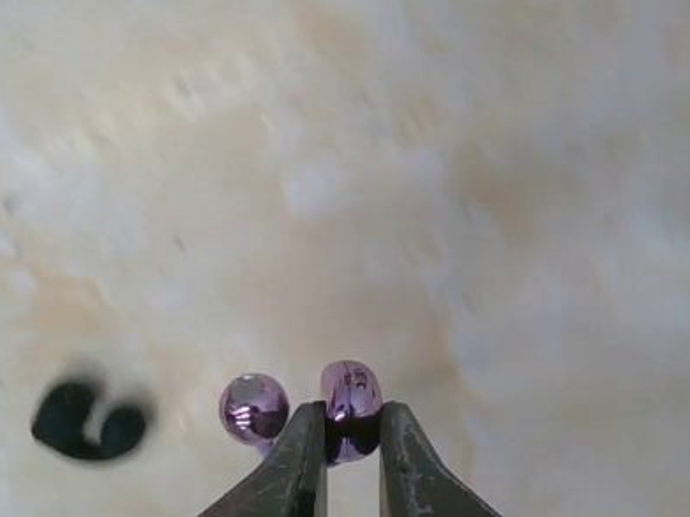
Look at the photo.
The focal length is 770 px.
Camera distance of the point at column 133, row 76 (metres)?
0.177 m.
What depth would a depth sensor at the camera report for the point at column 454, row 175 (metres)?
0.180 m.
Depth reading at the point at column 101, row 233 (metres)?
0.186 m.
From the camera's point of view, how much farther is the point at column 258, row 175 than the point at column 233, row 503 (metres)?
0.089 m.
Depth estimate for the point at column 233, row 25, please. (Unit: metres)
0.174 m.
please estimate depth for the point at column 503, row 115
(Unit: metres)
0.176 m.
